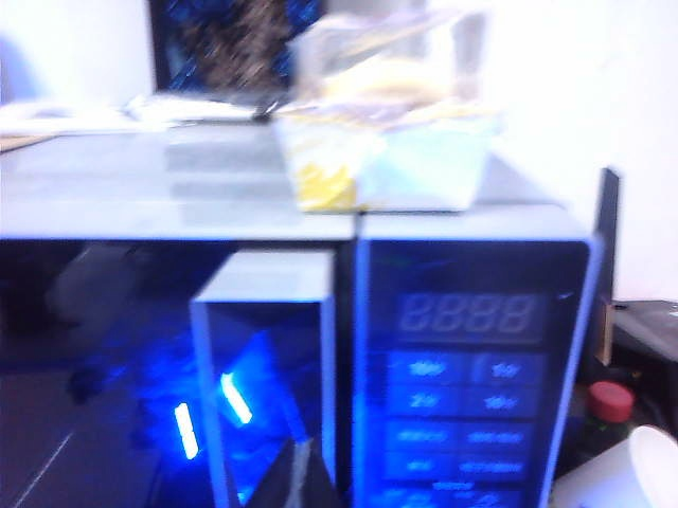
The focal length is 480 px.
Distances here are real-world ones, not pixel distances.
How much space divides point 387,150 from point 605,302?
291 mm

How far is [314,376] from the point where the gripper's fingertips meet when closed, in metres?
0.046

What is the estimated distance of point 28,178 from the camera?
22.0 cm

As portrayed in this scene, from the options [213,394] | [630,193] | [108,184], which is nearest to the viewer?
[213,394]

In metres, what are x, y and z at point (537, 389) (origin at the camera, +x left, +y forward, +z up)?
(-0.070, 0.177, -0.050)

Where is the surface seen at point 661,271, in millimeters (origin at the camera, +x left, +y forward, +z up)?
(-418, 638, -25)

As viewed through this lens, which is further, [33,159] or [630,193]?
[630,193]

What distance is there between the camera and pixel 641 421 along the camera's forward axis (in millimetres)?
347

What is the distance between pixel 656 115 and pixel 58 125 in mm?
610

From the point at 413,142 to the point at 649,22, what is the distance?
531 millimetres

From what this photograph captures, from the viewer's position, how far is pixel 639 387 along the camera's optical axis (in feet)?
1.227

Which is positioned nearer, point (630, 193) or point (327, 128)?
point (327, 128)

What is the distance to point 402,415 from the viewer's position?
0.604 feet

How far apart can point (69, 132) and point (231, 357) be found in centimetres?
26.6

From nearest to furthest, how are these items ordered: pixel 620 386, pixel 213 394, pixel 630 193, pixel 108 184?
pixel 213 394 → pixel 108 184 → pixel 620 386 → pixel 630 193

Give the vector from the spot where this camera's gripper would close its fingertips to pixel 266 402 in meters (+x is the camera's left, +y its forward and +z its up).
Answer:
(0.015, 0.049, -0.008)

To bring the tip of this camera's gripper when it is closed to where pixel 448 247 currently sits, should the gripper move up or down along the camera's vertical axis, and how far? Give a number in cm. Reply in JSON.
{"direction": "up", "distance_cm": 3.9}

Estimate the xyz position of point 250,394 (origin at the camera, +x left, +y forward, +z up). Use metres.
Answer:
(0.028, 0.143, -0.042)

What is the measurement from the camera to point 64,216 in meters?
0.173

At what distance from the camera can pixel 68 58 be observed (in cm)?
73.2

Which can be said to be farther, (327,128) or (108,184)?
(108,184)

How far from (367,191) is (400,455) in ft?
0.349

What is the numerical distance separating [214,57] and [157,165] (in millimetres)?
429

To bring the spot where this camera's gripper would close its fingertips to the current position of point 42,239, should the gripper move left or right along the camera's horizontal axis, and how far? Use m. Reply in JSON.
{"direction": "left", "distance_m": 0.093}

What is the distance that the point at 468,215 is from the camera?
0.550ft

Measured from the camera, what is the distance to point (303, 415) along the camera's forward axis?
147 mm

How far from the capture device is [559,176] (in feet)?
1.941
